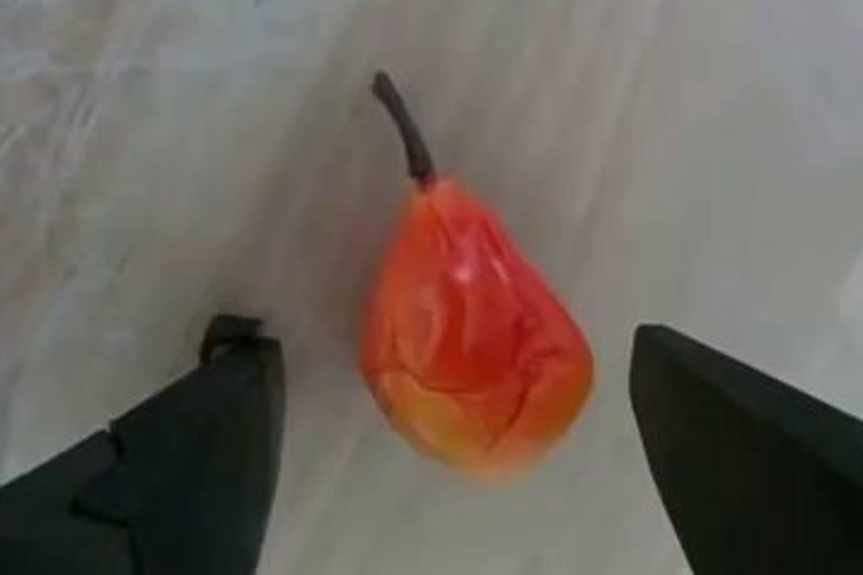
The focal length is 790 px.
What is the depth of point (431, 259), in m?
0.088
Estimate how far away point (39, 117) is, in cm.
9.0
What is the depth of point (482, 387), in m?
0.084
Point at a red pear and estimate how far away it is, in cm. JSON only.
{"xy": [475, 327], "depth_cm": 8.5}
